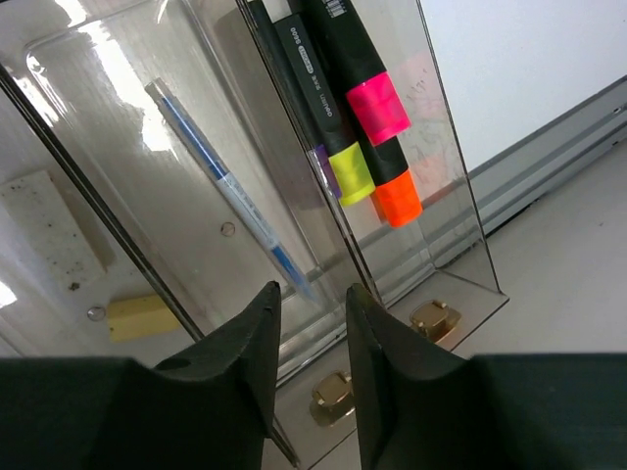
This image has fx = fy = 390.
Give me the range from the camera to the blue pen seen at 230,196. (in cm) ~21.1 cm
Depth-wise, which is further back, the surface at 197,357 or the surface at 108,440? The surface at 197,357
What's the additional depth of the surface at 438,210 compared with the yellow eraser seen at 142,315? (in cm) ~7.8 cm
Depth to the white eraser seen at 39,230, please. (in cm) ~16.4 cm
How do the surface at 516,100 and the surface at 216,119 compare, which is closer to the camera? The surface at 216,119
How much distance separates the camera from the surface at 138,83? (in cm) ~17.9 cm
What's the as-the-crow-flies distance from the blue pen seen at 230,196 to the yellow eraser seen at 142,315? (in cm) ~7.5 cm
